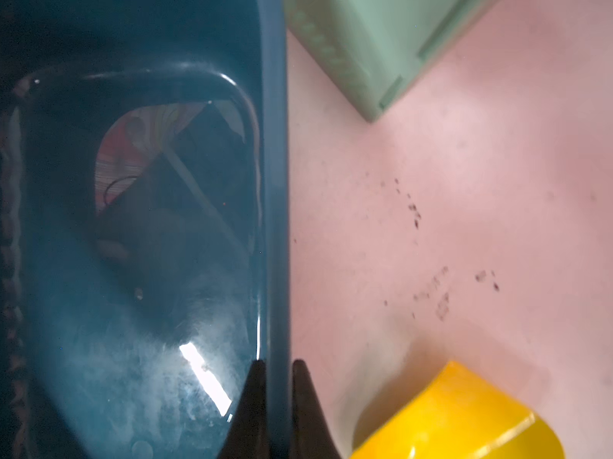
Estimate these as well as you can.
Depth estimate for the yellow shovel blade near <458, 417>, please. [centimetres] 12.9 cm
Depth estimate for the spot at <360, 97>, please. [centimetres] 11.7 cm
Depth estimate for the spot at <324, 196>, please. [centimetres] 13.3 cm
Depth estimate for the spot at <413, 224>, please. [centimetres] 13.6 cm
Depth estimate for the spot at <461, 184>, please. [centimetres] 13.6 cm
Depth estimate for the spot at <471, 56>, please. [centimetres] 13.2 cm
